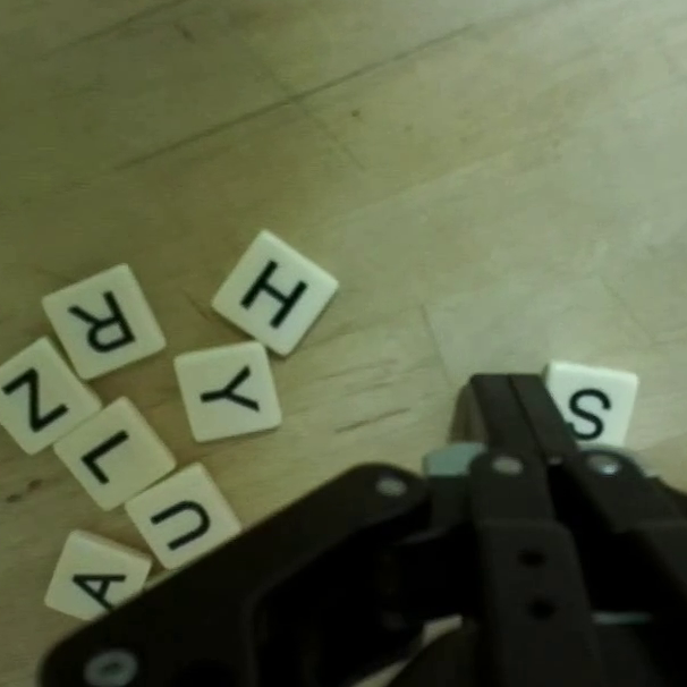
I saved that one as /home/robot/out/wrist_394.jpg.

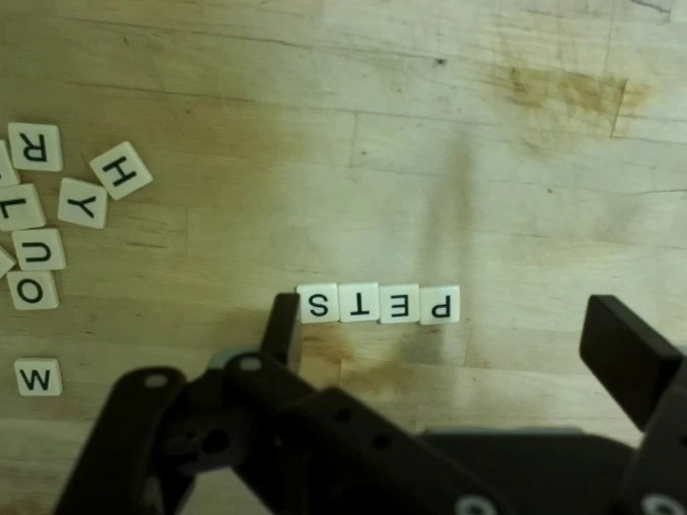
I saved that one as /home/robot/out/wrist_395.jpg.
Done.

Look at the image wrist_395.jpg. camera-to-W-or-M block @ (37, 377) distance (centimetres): 25
